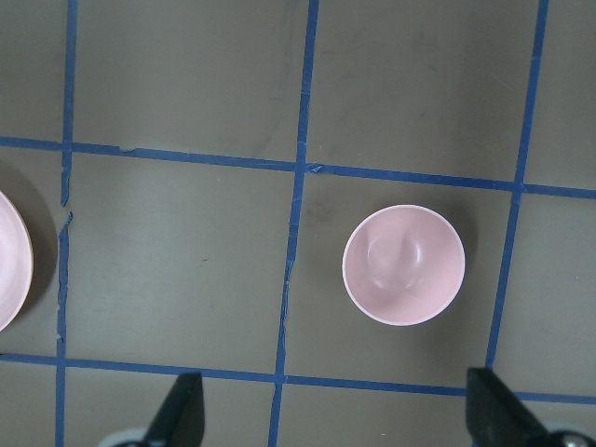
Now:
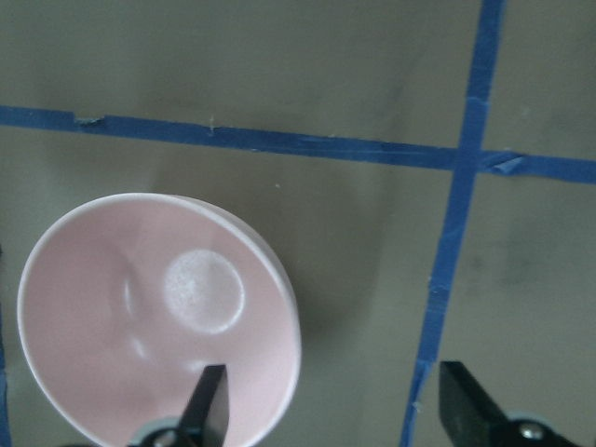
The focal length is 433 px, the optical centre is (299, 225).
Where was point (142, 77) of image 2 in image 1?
[155, 132]
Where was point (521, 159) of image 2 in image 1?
[321, 166]
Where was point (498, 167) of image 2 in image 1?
[312, 170]
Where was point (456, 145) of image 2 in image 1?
[295, 161]
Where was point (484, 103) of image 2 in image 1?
[305, 144]
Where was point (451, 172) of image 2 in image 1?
[293, 172]
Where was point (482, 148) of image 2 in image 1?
[306, 162]
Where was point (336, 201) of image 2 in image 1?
[245, 186]
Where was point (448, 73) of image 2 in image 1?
[289, 131]
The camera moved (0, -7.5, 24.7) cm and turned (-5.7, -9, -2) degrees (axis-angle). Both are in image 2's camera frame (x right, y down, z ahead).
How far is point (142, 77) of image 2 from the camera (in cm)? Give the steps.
Match in image 1: (155, 132)
Lens distortion: small
Corrected for the turn = (155, 132) rotated by (5.7, 9, 2) degrees = (229, 86)
Shift in x = 229 - 142 = 87 px
Pixels from centre = 229 - 299 = -70 px
Depth = (focal length × move right - pixels from centre × move ahead) / shift = (433 × 0 - (-70) × 24.7) / 87 = (0 - (-1729)) / 87 = 1729 / 87 = 19.9 cm
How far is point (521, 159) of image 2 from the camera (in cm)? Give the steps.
Match in image 1: (321, 166)
Lens distortion: small
Corrected for the turn = (321, 166) rotated by (5.7, 9, 2) degrees = (394, 122)
Shift in x = 394 - 521 = -127 px
Pixels from centre = 394 - 299 = 95 px
Depth = (focal length × move right - pixels from centre × move ahead) / shift = (433 × 0 - 95 × 24.7) / (-127) = (0 - 2346.5) / (-127) = -2346.5 / (-127) = 18.5 cm
